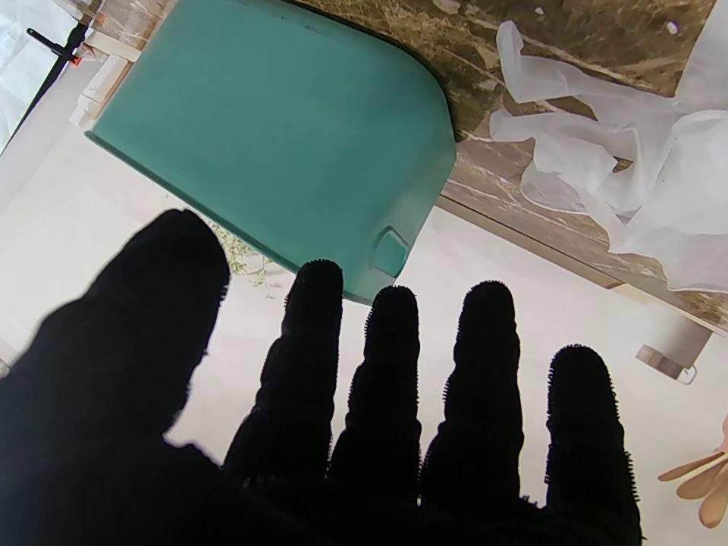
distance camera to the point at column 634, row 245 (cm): 26.1
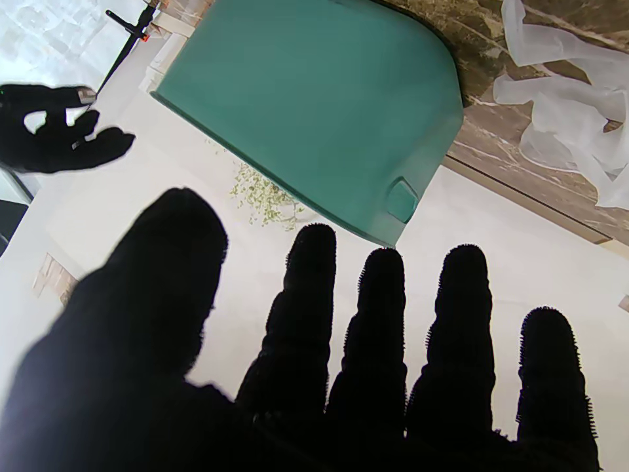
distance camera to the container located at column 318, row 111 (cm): 24.8
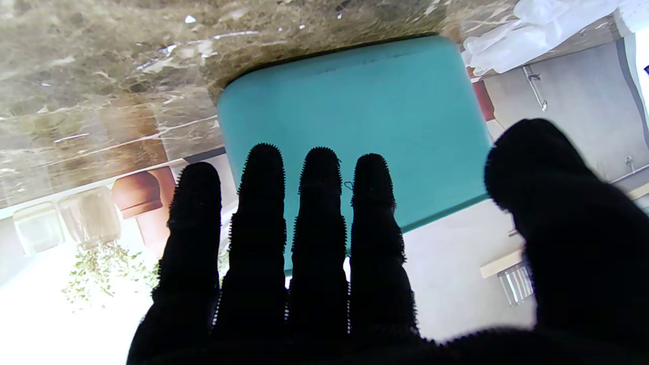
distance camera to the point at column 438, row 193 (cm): 21.6
